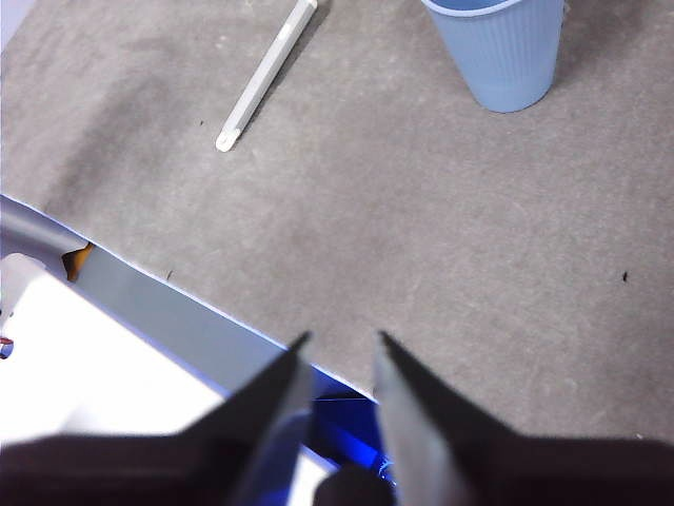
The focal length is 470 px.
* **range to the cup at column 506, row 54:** 27.7 cm
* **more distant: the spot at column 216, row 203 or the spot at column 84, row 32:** the spot at column 84, row 32
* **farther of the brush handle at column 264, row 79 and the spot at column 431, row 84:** the brush handle at column 264, row 79
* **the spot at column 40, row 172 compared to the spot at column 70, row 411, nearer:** the spot at column 70, row 411
